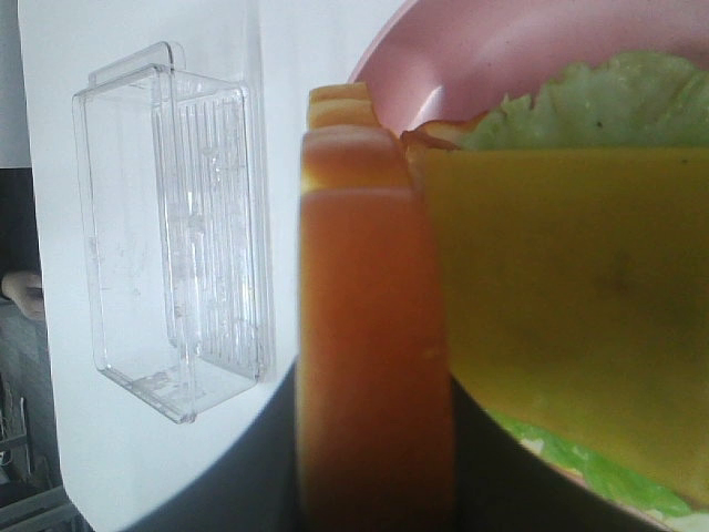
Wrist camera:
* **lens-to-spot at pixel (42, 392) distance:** 3.016 meters
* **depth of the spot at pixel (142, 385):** 0.337 meters
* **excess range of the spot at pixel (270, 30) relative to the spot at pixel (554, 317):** 0.128 meters
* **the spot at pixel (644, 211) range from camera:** 0.129 meters
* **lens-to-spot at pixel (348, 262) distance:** 0.072 meters
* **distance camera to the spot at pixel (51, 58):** 0.530 meters
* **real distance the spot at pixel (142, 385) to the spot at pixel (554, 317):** 0.269 meters
